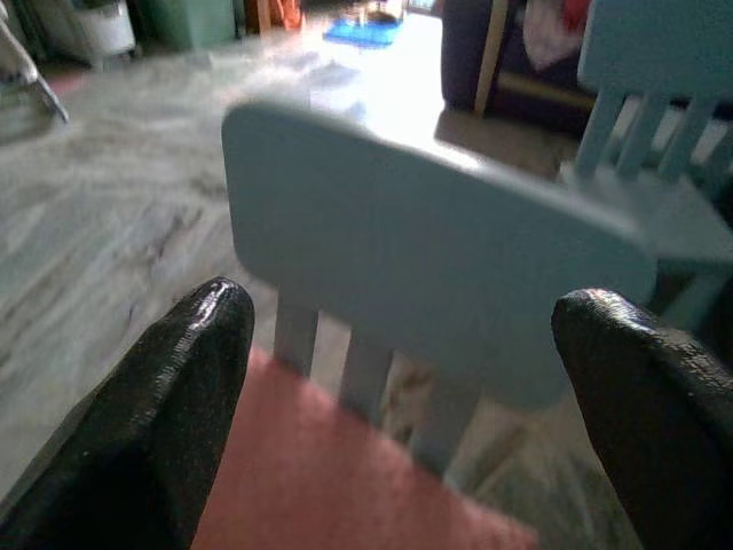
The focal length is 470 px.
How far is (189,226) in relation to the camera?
49.41 inches

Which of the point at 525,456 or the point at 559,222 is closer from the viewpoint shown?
the point at 559,222

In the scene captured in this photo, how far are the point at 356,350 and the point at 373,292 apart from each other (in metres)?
0.076

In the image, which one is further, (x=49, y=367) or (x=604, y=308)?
(x=49, y=367)

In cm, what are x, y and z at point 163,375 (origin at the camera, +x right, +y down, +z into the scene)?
(-2.9, 1.5, 6.6)

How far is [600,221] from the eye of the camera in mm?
294

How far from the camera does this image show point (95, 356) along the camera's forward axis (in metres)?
0.950

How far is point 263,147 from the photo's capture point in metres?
0.397

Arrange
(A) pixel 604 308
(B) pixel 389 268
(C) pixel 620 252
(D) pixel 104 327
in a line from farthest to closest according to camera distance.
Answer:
(D) pixel 104 327, (B) pixel 389 268, (C) pixel 620 252, (A) pixel 604 308

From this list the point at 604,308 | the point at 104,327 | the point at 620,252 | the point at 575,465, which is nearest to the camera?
the point at 604,308

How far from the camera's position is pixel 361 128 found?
1.153 ft

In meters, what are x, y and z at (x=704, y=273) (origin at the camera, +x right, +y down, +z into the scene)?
(0.627, 0.011, 0.854)

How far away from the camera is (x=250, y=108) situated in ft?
1.275

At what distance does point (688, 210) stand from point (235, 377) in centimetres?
106.6

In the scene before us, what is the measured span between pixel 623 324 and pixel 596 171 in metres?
1.059

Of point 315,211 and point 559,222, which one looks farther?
point 315,211

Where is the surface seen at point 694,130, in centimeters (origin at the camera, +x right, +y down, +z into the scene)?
(67.0, -27.9, 94.2)

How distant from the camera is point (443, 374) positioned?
408 millimetres

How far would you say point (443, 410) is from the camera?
1.402ft

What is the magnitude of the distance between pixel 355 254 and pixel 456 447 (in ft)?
0.682

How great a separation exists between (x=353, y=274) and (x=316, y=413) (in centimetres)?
15.8

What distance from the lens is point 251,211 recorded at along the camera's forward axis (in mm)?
437

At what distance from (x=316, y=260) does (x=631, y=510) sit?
358 mm
